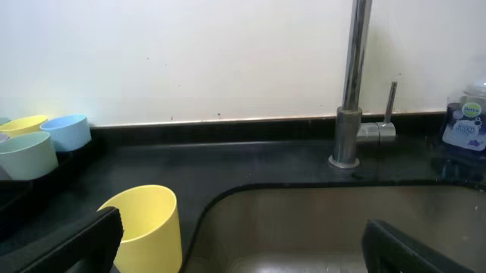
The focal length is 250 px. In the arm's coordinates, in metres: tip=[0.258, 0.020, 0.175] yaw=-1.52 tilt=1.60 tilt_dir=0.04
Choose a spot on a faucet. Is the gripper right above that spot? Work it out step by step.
Faucet: pixel (349, 83)
Going straight down, the gripper lands: below the image
Offset right in the image ≈ 0.155 m
Offset up in the image ≈ 0.303 m
Image right, in the arm's axes = (cos(yaw), sin(yaw)) = (cos(-1.52), sin(-1.52)) = (0.051, -0.999)
Image up, in the arm's axes = (-sin(yaw), cos(yaw)) = (0.999, 0.051)
Move = offset right * image right + offset up * image up = 0.155 * (0.051, -0.999) + 0.303 * (0.999, 0.051) = (0.311, -0.139) m
New position = tip + move = (0.258, 0.020) + (0.311, -0.139) = (0.569, -0.119) m
Distance to move = sqrt(0.311^2 + (-0.139)^2) = 0.341 m
Lined up (within 0.02 m)? 0.341 >= 0.02, so no
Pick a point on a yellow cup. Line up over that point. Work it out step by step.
Yellow cup: pixel (144, 220)
Going straight down, the gripper lands: below the image
Offset right in the image ≈ -0.120 m
Offset up in the image ≈ 0.125 m
Image right, in the arm's axes = (cos(yaw), sin(yaw)) = (cos(-1.52), sin(-1.52)) = (0.051, -0.999)
Image up, in the arm's axes = (-sin(yaw), cos(yaw)) = (0.999, 0.051)
Move = offset right * image right + offset up * image up = -0.120 * (0.051, -0.999) + 0.125 * (0.999, 0.051) = (0.119, 0.126) m
New position = tip + move = (0.258, 0.020) + (0.119, 0.126) = (0.377, 0.146) m
Distance to move = sqrt(0.119^2 + 0.126^2) = 0.173 m
Already lined up (within 0.02 m)? 0.173 >= 0.02, so no
